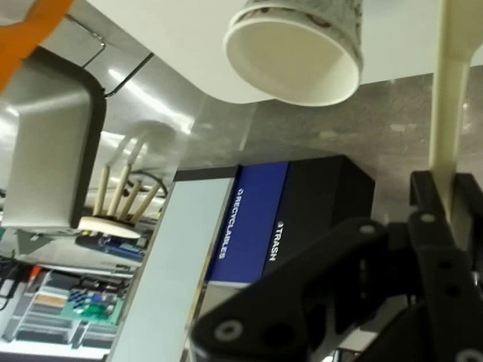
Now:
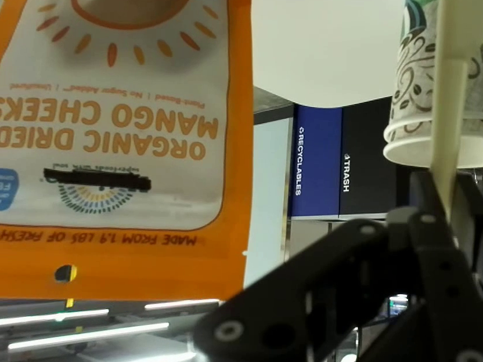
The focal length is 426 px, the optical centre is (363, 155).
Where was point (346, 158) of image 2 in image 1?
[280, 225]
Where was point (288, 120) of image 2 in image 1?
[229, 181]
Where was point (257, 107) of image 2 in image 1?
[200, 162]
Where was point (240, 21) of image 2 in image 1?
out of view
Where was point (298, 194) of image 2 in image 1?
[221, 257]
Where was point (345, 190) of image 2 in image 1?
[271, 259]
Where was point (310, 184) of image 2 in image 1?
[236, 249]
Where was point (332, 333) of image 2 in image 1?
on the gripper
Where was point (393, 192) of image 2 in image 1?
hidden
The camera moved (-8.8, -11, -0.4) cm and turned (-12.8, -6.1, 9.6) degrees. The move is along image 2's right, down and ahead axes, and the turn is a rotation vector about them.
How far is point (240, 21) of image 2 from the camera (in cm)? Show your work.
Same point in image 1: out of view, so can't triangulate
Estimated depth ≈ 25.5 cm
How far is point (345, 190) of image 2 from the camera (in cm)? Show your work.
Same point in image 1: (271, 259)
Lens distortion: small
With the camera's turn undone = (271, 259) rotated by (12.8, 6.1, -9.6) degrees = (330, 171)
Shift in y = 171 − 190 = -19 px
Pixels from centre = 171 − 155 = 16 px
Depth = (focal length × move down − pixels from centre × move ahead) ÷ shift = (426 × (-11) − 16 × (-0.4)) ÷ (-19) = (-4686 − (-6.4)) ÷ (-19) = -4679.6 ÷ (-19) = 246.3 cm
